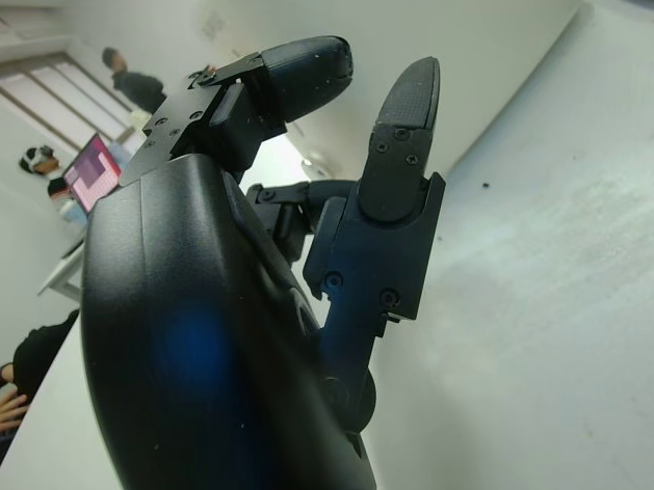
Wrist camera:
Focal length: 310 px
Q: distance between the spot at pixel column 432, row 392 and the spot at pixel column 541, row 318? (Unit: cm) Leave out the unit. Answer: 3.9
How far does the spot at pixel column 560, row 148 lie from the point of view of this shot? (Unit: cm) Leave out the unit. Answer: 11.4
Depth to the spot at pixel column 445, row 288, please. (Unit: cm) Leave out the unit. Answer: 11.5
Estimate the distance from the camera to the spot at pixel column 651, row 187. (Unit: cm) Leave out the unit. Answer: 8.8
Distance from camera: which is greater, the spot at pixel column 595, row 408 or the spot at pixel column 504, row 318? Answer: spot at pixel column 504, row 318
